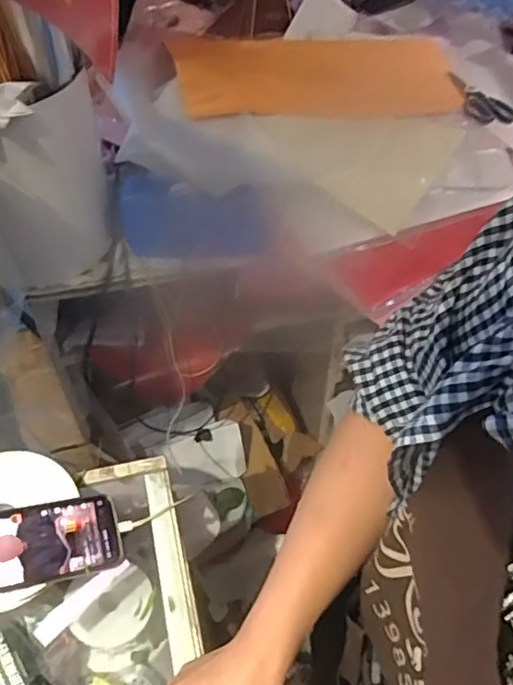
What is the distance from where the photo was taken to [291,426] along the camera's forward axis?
133.9 cm

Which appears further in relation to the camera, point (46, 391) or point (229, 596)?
point (46, 391)

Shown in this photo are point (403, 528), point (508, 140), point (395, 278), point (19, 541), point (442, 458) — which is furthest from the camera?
point (508, 140)

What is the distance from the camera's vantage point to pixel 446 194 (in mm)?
962

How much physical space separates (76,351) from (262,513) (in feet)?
1.535

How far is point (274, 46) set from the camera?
3.817 ft

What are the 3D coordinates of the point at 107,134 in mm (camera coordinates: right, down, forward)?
(-236, -328, 964)

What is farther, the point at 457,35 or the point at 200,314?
the point at 457,35

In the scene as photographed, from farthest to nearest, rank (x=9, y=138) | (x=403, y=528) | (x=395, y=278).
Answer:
(x=395, y=278)
(x=9, y=138)
(x=403, y=528)

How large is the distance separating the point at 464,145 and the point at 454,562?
0.908 m

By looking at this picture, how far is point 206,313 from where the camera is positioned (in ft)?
3.199

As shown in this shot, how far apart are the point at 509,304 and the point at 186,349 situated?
2.417ft

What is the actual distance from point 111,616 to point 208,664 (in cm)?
25.4

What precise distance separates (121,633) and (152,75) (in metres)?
0.853

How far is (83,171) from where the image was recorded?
793mm

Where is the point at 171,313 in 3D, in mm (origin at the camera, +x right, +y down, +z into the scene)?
(-135, -45, 954)

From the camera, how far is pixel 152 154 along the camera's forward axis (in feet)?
2.890

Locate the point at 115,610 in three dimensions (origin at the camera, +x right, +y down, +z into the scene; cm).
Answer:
(-14.6, 27.7, 60.5)

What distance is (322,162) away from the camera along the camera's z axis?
974 mm

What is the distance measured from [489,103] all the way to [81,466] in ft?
3.383

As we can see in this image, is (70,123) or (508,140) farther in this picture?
(508,140)

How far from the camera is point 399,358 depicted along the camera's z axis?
0.370 meters

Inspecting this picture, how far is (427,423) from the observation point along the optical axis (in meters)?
0.269
